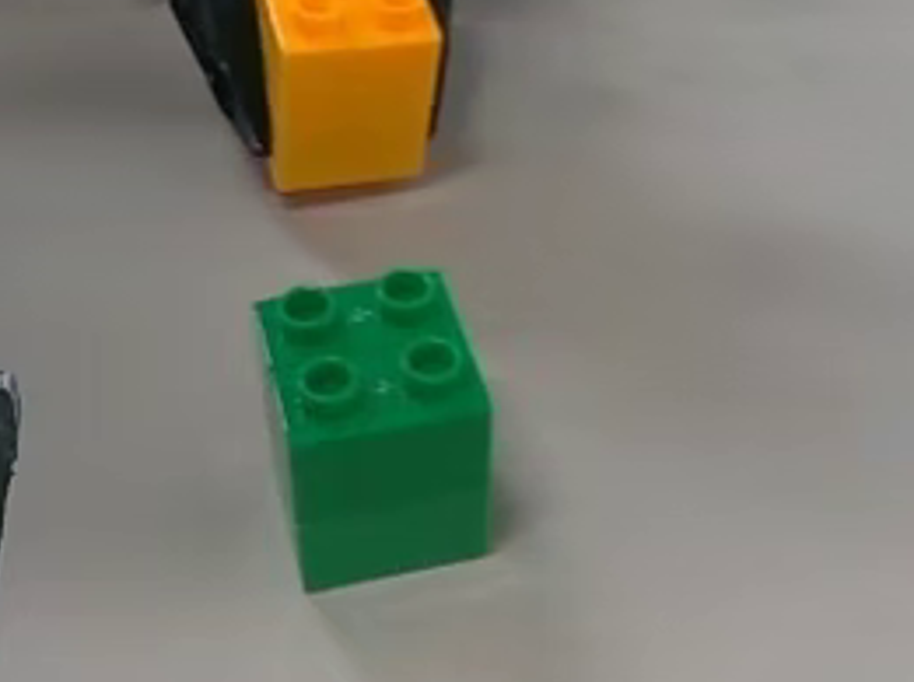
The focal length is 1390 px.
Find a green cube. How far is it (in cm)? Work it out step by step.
Location: (369, 361)
Endpoints: (354, 284), (411, 569)
Apparent size = sqrt((411 - 354)**2 + (569 - 284)**2) = 291 px
Actual size ~ 4.5 cm
Distance = focal length * actual size / apparent size = 1390 * 4.5 / 291 = 21.5 cm
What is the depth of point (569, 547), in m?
0.219
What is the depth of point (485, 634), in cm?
20.9
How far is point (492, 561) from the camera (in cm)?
21.8
